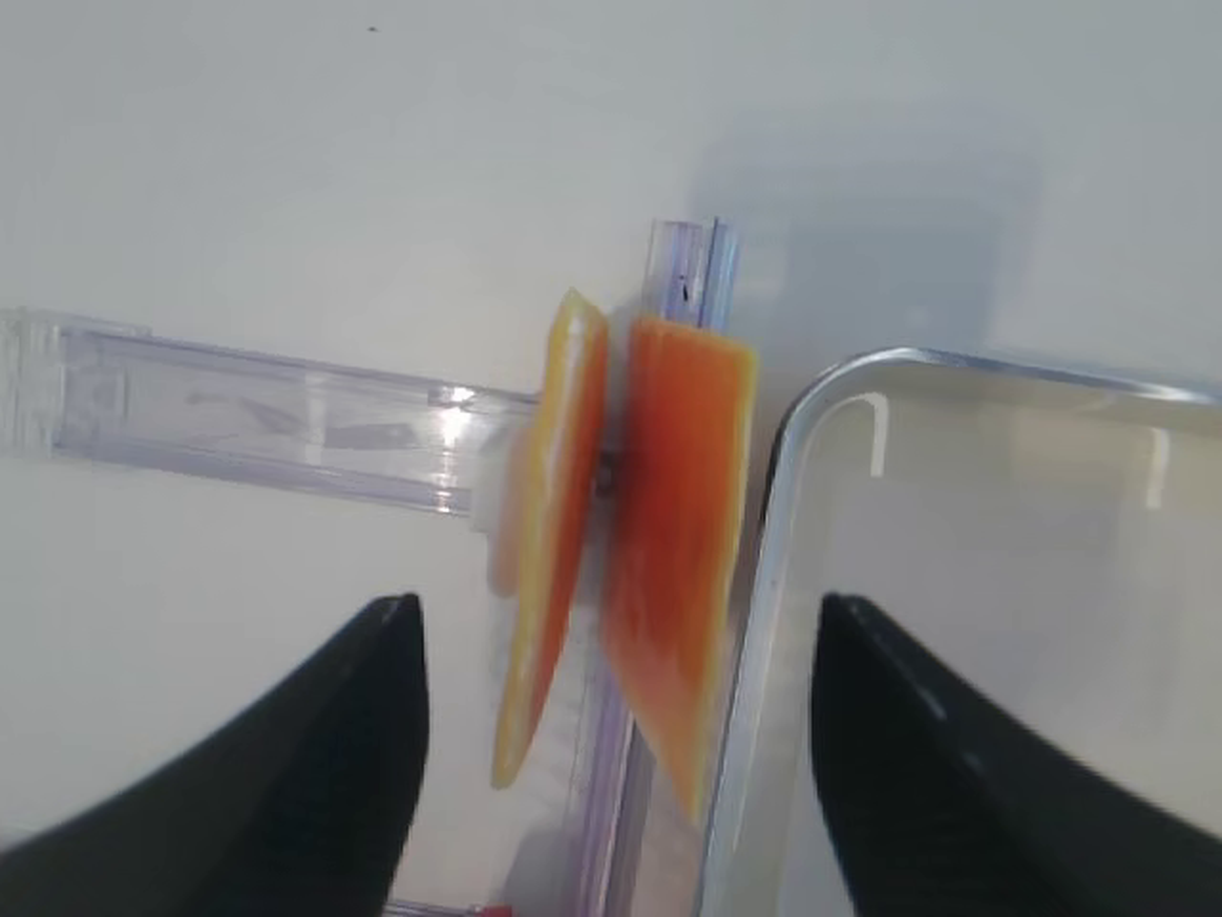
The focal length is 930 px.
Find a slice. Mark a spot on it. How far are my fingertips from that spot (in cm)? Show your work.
Where the fingertips would meet: at (620, 632), depth ≈ 12.1 cm
Slice: at (690, 377), depth ≈ 18.1 cm
Forward = object depth − fingertip depth = 18.1 − 12.1 = 6.0 cm
Right of the fingertips ≈ 1.4 cm
Down from the fingertips ≈ -3.5 cm
Straight-line distance = √(forward² + right² + down²) = √(6.0² + 1.4² + (-3.5)²) = 7.1 cm
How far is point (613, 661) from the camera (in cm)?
23.6
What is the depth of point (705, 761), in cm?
16.6
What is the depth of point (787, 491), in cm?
24.6
